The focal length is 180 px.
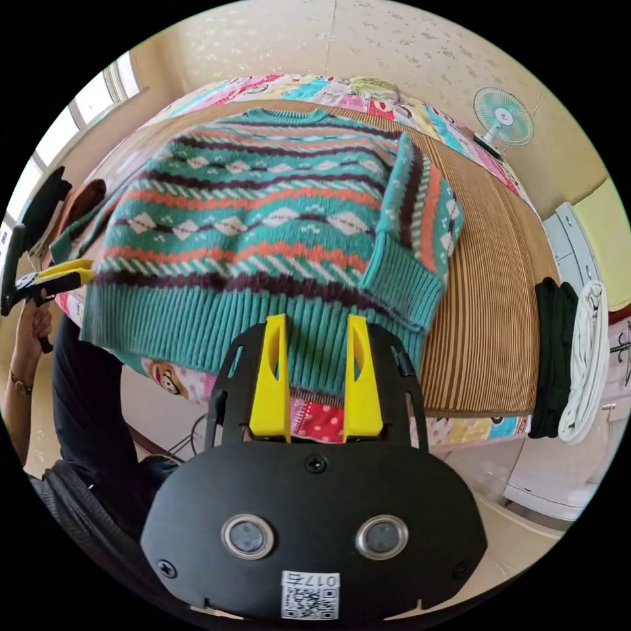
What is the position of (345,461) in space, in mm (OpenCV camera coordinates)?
(10, 41, 44)

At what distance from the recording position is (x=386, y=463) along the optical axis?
43 millimetres

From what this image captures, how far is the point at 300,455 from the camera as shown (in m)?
0.05

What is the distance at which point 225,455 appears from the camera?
0.04m

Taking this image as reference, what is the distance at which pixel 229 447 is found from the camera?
4.7 cm

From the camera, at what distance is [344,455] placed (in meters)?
0.05

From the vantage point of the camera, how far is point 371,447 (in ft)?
0.16

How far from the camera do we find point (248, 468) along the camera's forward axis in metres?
0.04

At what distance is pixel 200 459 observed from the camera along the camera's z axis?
42 mm

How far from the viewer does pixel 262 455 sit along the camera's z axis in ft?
0.15
